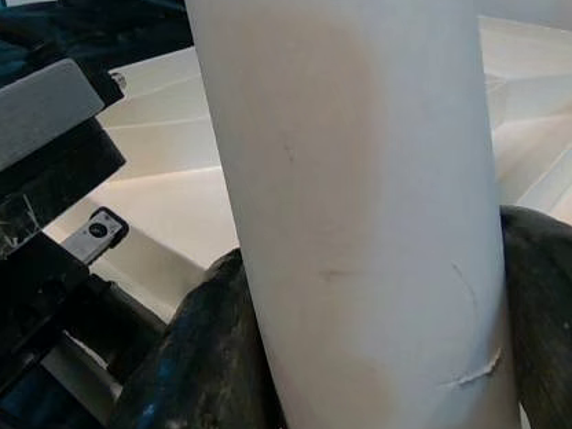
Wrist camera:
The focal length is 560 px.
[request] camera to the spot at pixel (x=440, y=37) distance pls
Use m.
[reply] It's roughly 0.059 m from the lens.
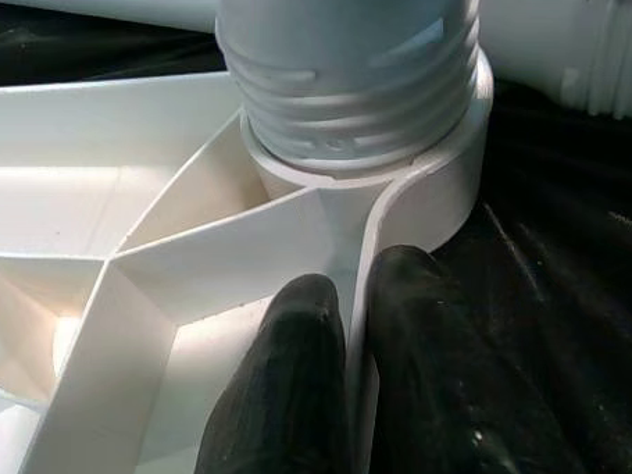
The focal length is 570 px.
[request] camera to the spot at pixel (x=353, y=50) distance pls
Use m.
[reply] It's roughly 0.081 m from the lens.
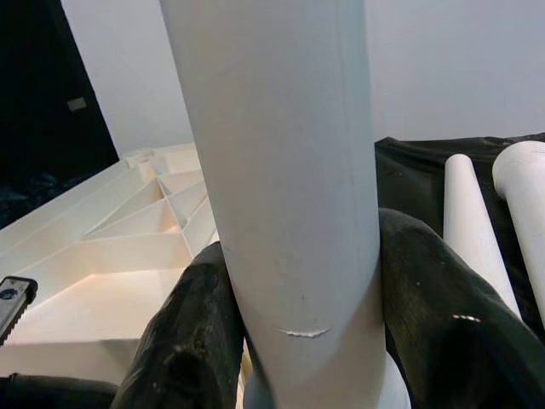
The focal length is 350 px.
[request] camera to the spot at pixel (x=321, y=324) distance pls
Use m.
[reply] It's roughly 0.068 m from the lens.
